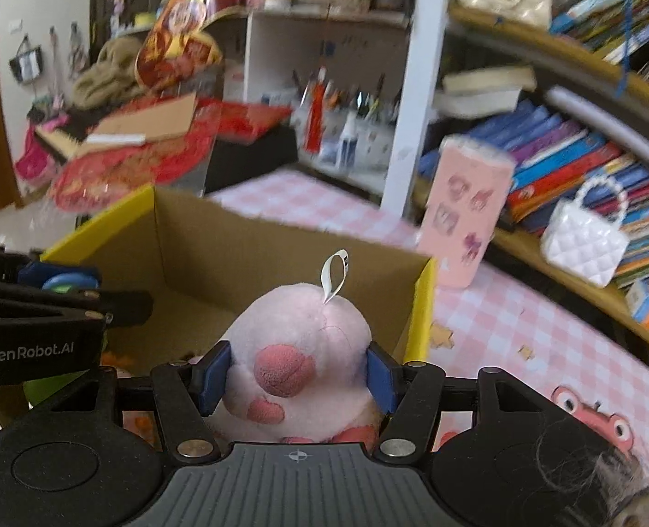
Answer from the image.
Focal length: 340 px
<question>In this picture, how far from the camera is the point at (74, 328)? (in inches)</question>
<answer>3.3 in</answer>
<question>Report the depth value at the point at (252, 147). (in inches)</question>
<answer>21.6 in</answer>
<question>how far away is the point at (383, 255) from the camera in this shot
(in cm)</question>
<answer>23.2 cm</answer>
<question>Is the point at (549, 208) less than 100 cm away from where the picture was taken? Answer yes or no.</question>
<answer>Yes</answer>
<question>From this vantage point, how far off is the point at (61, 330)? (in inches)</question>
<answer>3.1 in</answer>
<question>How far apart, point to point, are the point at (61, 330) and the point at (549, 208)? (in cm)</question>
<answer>55.0 cm</answer>
